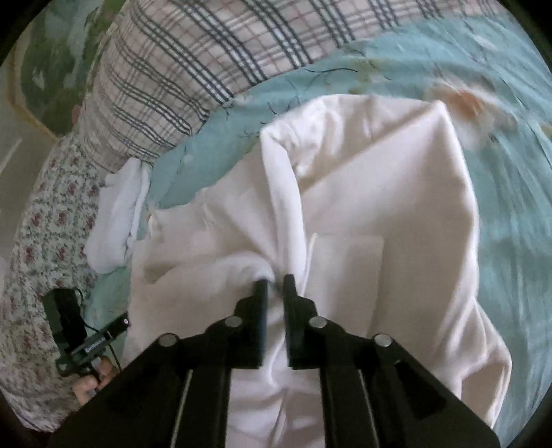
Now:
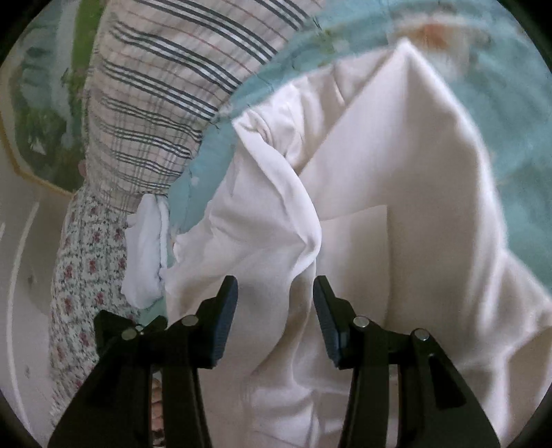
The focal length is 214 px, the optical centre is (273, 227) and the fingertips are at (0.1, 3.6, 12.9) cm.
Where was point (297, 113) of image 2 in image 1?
[319, 131]
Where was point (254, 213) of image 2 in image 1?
[248, 214]
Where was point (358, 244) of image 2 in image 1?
[350, 266]
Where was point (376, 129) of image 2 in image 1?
[392, 171]
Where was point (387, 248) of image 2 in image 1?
[378, 276]
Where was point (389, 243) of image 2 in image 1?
[380, 272]
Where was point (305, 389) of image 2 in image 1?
[274, 386]
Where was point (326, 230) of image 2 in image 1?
[320, 245]
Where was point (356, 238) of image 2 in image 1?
[349, 260]
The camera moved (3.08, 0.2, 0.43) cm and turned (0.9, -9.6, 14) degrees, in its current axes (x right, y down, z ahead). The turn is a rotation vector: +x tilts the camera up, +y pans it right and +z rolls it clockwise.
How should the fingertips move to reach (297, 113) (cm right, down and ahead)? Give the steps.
Match in image 1: (319, 131)
Lens distortion: large, but it has little effect on this depth
Without the rotation = (319, 131) rotated by (-0.9, 9.6, -14) degrees = (332, 118)
Parallax in x = 332 - 297 = 35 px
Pixels from centre = 332 - 273 = 59 px
Depth = (focal length · move right - pixels from centre · move ahead) / parallax = (214 · 3.08 - 59 · 0.43) / 35 = (659.12 - 25.37) / 35 = 633.75 / 35 = 18.1 cm
Right of the camera ≈ 2.3 cm
Down from the camera ≈ -10.7 cm
From the fingertips = (right, down, depth) - fingertips = (2.3, -10.7, 18.1) - (0.1, 3.6, 12.9) = (2.2, -14.3, 5.2) cm
Between the fingers? no
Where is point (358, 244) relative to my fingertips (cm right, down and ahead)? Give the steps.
Match in image 1: (350, 266)
Lens distortion: small
Without the rotation = (350, 266) rotated by (-0.9, 9.6, -14) degrees = (402, 247)
Parallax in x = 402 - 358 = 44 px
Pixels from centre = 402 - 273 = 129 px
Depth = (focal length · move right - pixels from centre · move ahead) / parallax = (214 · 3.08 - 129 · 0.43) / 44 = (659.12 - 55.47) / 44 = 603.65 / 44 = 13.7 cm
Right of the camera ≈ 5.8 cm
Down from the camera ≈ 1.2 cm
From the fingertips = (right, down, depth) - fingertips = (5.8, 1.2, 13.7) - (0.1, 3.6, 12.9) = (5.7, -2.4, 0.8) cm
Between the fingers? no
